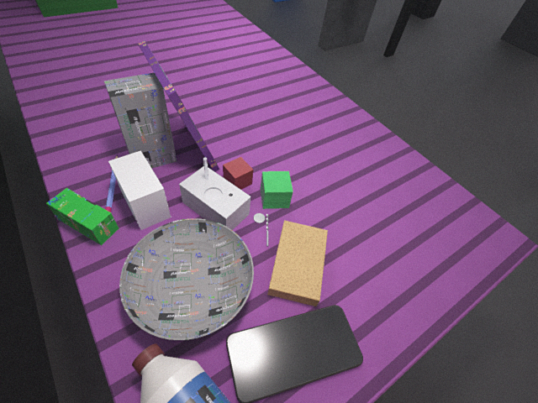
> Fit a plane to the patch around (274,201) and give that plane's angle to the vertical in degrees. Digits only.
0
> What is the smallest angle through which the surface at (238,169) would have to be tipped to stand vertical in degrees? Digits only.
90
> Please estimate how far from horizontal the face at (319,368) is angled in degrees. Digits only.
0
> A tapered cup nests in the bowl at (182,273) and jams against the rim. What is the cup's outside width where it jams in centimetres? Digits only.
15.7
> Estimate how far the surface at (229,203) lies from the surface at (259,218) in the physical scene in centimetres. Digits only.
6.5
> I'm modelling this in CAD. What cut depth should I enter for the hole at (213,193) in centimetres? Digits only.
0.4
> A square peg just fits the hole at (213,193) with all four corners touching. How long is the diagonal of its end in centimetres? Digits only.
2.7
